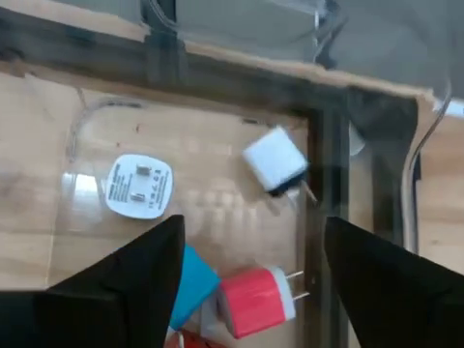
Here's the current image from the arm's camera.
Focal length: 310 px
Seen from the reverse side of a transparent slide of this photo, which side of the red plug near (x=257, y=299) is the white round plug near (x=137, y=187) on: left or right?
A. left
B. right
B. right
If the wrist camera rolled 180 degrees about its lens axis, on which side of the white round plug near (x=137, y=187) would the red plug near (x=257, y=299) appear, right or left?
A. right
B. left
B. left
With y growing downward, would a filter keeping objects whose y is greater than the y of the red plug near (x=257, y=299) keep the white round plug near (x=137, y=187)?
A. no
B. yes
A. no
